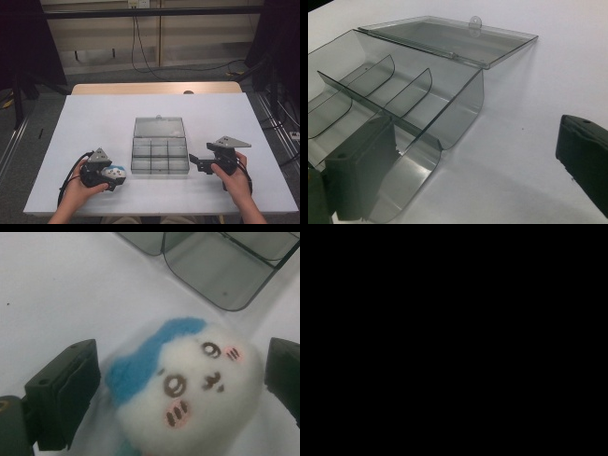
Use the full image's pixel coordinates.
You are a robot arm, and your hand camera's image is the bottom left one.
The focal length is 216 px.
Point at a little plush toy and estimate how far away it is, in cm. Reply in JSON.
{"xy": [184, 382], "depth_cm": 8.2}
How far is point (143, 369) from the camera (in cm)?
8.7
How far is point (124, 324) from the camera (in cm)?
12.3
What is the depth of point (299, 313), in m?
0.14
